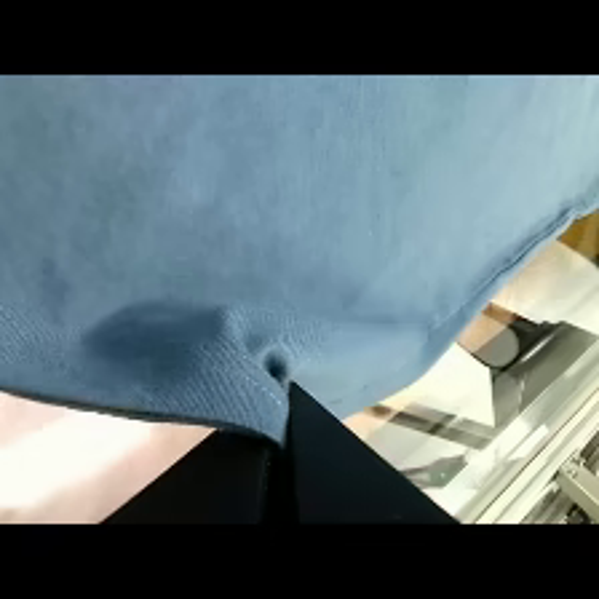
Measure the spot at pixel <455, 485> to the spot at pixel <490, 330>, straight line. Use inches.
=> I get 5.2 inches.
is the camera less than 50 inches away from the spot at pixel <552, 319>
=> Yes.
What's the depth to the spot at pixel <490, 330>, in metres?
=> It's 0.417 metres away.
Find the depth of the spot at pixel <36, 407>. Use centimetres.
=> It's about 19.8 centimetres away.
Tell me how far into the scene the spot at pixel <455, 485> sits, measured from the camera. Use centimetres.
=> Around 47.6 centimetres.
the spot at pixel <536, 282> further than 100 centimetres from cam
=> No.
